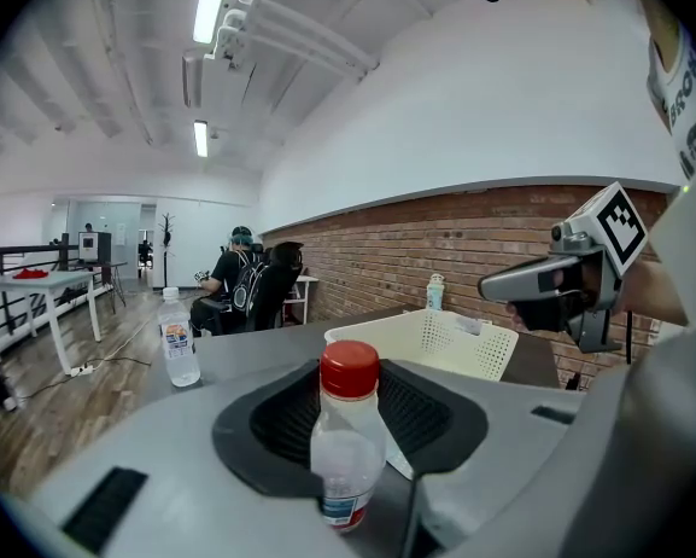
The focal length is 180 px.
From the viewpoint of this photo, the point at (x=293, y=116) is 2.18 m away.
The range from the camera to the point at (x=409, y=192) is 0.97 m.
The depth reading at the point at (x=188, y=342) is 0.28 m.
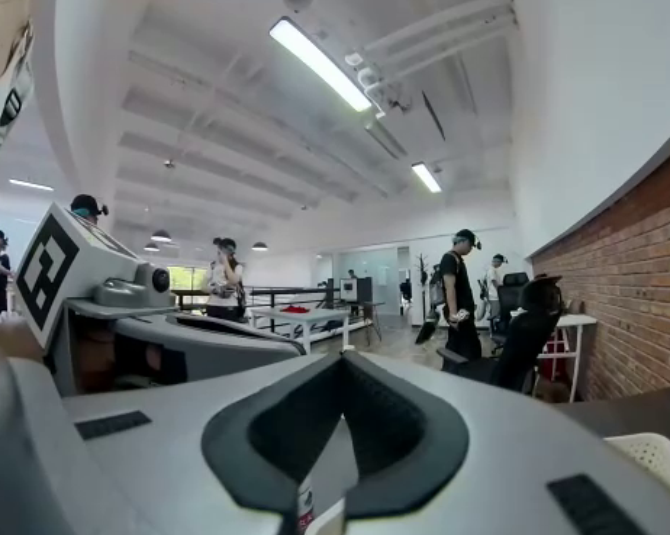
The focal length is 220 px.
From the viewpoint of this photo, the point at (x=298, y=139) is 3.16 m away.
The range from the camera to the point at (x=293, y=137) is 3.08 m.
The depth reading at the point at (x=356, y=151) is 3.69 m.
